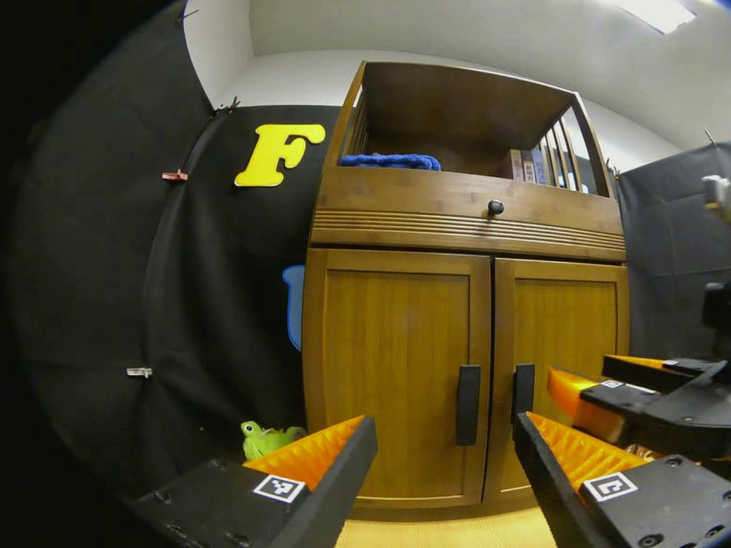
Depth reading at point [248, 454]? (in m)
0.477
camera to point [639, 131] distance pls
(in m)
1.372
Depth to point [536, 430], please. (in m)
0.102
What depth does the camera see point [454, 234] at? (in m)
0.440
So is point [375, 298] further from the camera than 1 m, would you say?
no
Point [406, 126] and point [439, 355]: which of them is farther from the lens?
point [406, 126]
